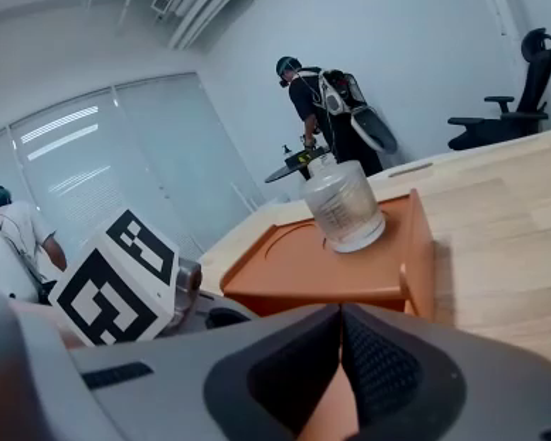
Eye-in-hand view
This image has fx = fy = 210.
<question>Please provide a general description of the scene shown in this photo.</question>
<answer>A gripper is positioned in front of a light wooden table, on which a clear container rests on top of an orange box-like object. Two people wearing backpack-like equipment or dark and light clothing are visible in a white-walled room, along with a black office chair. A cube bearing black-and-white square markers is visible on the left.</answer>
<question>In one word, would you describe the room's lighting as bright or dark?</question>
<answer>Bright</answer>
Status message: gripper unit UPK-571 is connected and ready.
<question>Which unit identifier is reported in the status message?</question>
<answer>The reported unit identifier is UPK-571.</answer>
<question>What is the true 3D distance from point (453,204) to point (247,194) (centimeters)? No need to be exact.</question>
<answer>269 centimeters</answer>
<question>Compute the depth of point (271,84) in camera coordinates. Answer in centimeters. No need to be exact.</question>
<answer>213 centimeters</answer>
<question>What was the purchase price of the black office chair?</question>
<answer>The photo cannot tell.</answer>
